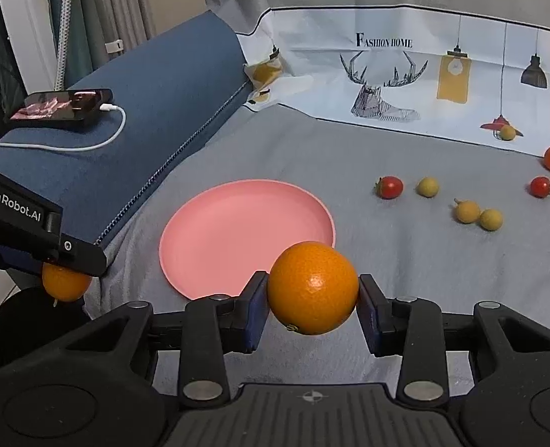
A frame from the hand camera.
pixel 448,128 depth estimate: 0.578 metres.
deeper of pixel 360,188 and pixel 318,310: Pixel 360,188.
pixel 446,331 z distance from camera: 0.088 metres.
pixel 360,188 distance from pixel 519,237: 0.222 metres.
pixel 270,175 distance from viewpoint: 0.536 metres.
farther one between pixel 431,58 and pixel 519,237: Pixel 431,58.
